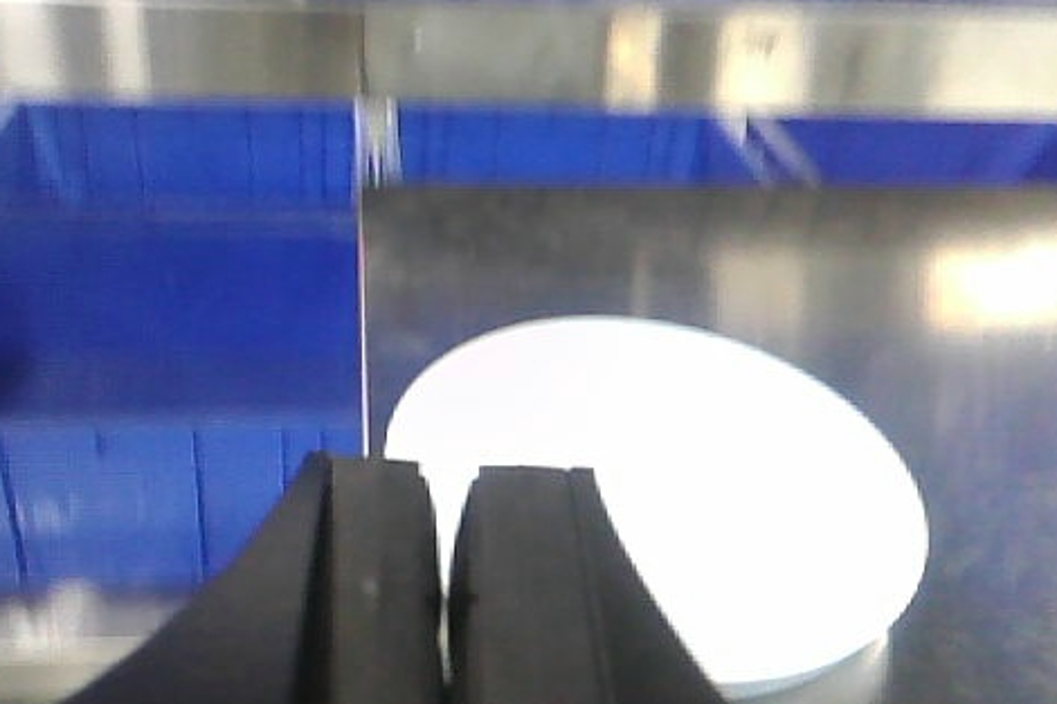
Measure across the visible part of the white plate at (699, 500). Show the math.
Actual span ≈ 18.1 cm
Edges: (421, 376), (911, 596)
Span in the image = sqrt((911 - 421)^2 + (596 - 376)^2) = 537 px
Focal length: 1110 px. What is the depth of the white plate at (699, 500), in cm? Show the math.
Distance from the camera = focal length * actual span / span in the image = 1110 * 18.1 / 537 = 37.4 cm
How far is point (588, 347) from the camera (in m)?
0.46
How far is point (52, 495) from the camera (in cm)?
83.0
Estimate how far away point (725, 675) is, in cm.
32.4
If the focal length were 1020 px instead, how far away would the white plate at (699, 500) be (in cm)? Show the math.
Distance from the camera = focal length * actual span / span in the image = 1020 * 18.1 / 537 = 34.4 cm
